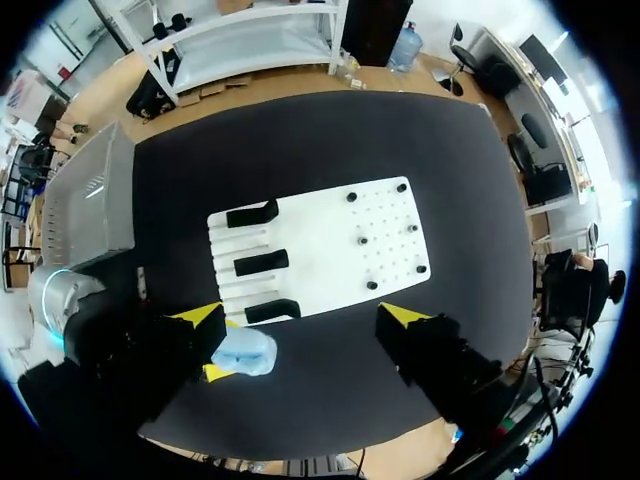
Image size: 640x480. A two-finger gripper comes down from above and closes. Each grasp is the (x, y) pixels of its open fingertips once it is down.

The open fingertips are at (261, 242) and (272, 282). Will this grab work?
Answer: Yes

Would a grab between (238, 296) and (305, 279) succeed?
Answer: No

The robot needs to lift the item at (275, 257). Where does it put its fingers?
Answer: [[259, 246], [266, 279]]

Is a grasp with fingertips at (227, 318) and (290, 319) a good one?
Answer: No

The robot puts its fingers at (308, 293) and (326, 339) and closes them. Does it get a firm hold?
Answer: No

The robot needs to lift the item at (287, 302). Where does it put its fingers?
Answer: [[270, 292], [277, 324]]

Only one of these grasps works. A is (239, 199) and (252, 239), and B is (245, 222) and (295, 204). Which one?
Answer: A

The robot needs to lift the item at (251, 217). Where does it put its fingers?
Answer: [[251, 202], [257, 233]]

